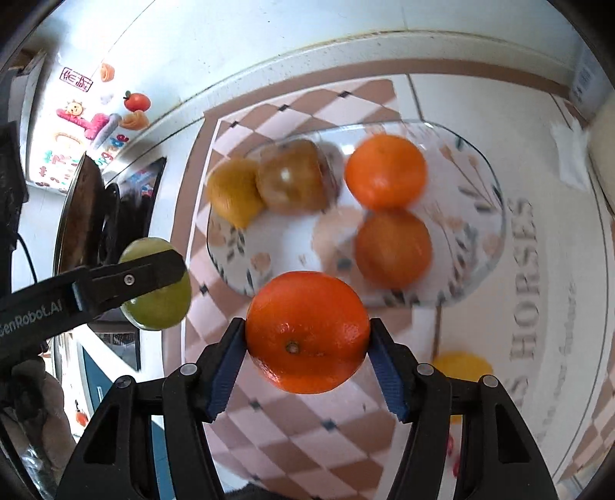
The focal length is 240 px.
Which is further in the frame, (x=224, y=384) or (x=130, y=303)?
(x=130, y=303)

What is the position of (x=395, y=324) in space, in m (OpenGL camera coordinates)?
(0.073, -0.051, -0.178)

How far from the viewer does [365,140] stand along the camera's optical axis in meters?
0.156

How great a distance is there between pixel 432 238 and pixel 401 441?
18.0 cm

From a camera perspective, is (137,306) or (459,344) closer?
(137,306)

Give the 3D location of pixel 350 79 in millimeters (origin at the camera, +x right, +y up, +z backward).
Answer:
(56, 229, -231)

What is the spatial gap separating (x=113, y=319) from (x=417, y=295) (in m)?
0.538

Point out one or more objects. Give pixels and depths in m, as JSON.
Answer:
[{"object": "yellow fruit", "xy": [460, 365], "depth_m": 0.118}, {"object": "green fruit", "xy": [161, 304], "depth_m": 0.117}]

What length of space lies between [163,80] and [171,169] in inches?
6.43

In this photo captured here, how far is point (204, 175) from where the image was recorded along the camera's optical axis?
0.982 ft

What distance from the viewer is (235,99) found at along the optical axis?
303 millimetres

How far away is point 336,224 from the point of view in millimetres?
204

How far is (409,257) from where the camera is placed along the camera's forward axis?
13.1 cm

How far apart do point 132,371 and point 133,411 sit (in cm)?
42.5

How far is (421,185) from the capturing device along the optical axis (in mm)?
146

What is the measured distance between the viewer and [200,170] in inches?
12.04

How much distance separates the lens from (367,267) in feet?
0.495

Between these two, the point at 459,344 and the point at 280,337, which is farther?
the point at 459,344
